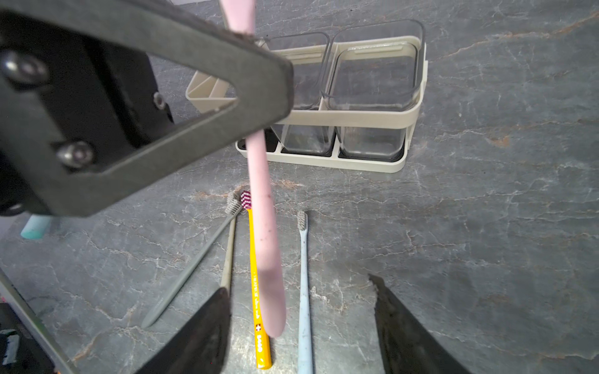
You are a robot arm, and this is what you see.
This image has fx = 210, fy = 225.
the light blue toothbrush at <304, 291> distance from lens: 22cm
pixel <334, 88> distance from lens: 19cm
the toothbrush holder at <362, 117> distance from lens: 17cm
